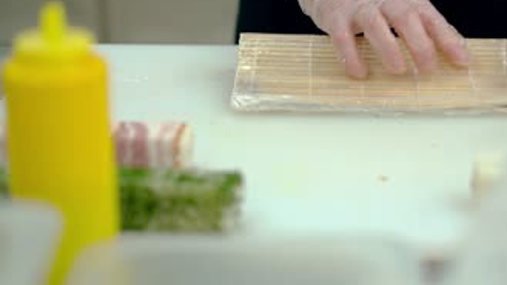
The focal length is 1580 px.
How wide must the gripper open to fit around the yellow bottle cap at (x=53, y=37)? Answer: 0.05 m
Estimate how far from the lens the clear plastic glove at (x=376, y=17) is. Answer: 1.36 m
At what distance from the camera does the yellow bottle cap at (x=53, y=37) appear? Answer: 1.01 m
